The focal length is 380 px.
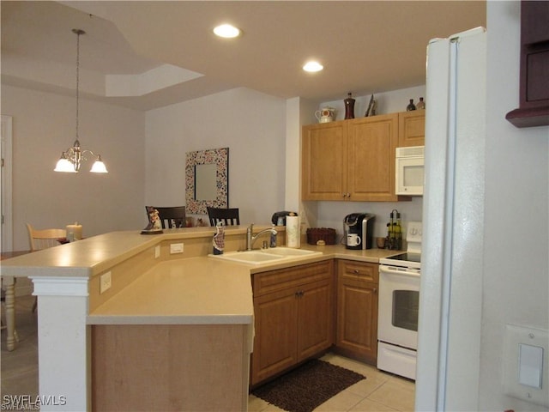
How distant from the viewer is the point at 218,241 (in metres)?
2.89

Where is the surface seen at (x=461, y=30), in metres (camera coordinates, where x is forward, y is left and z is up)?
(2.30, -1.14, 1.07)

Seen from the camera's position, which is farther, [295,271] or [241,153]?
[241,153]

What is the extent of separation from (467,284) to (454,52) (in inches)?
15.9

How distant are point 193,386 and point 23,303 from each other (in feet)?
13.4

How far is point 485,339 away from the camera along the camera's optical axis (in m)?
0.60

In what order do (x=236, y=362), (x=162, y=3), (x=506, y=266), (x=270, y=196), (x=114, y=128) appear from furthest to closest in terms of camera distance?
(x=114, y=128)
(x=270, y=196)
(x=162, y=3)
(x=236, y=362)
(x=506, y=266)

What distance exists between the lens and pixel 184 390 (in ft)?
4.91

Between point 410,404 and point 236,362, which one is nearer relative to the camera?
point 236,362

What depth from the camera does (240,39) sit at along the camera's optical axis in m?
2.44

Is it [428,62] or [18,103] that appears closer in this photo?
[428,62]

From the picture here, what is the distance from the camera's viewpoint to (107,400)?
4.85 feet

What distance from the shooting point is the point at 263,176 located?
4387mm

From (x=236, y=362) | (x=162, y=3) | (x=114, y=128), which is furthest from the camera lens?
(x=114, y=128)

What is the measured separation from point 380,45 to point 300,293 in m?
1.85

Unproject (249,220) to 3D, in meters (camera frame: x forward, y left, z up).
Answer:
(4.54, 0.31, -0.17)

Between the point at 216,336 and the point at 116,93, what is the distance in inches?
179

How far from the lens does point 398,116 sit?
10.5 ft

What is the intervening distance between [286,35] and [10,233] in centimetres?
427

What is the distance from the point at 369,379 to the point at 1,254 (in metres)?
3.44

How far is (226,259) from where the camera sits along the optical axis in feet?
9.00

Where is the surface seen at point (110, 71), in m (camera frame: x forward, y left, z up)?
(4.94, 2.16, 1.77)

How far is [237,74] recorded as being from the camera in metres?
3.13
